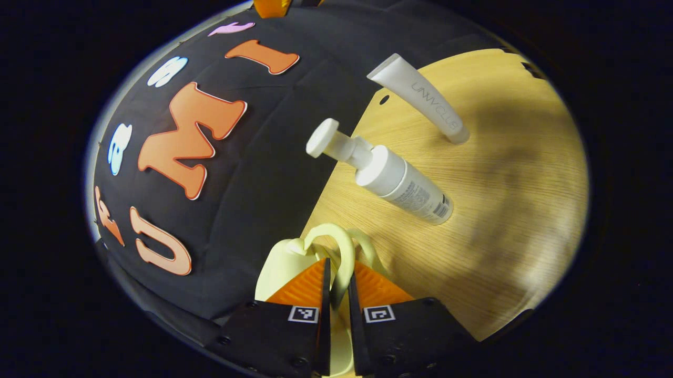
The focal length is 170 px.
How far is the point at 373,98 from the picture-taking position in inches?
25.35

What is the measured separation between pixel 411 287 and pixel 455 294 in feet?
0.23

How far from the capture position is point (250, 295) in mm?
612

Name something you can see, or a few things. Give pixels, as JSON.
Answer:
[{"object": "small pale-yellow hard-shell suitcase", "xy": [281, 265]}, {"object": "light wood-grain table", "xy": [505, 210]}]

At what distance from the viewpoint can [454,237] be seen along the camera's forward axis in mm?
173

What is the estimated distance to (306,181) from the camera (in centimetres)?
64.0

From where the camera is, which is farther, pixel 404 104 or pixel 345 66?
pixel 345 66

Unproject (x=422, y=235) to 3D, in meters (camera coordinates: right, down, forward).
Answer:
(0.129, 0.073, 0.218)

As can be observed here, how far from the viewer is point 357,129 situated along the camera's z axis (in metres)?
0.63

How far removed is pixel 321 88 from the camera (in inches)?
22.22

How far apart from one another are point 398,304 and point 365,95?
828 mm

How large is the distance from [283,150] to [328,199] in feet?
0.85

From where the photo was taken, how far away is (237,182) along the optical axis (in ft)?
1.73

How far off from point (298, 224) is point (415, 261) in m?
0.53

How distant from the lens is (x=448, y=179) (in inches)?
8.34

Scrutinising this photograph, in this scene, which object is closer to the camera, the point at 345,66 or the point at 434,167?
the point at 434,167

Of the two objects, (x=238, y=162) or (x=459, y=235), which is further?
(x=238, y=162)

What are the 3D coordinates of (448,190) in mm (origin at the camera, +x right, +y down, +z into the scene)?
(166, -4, 207)
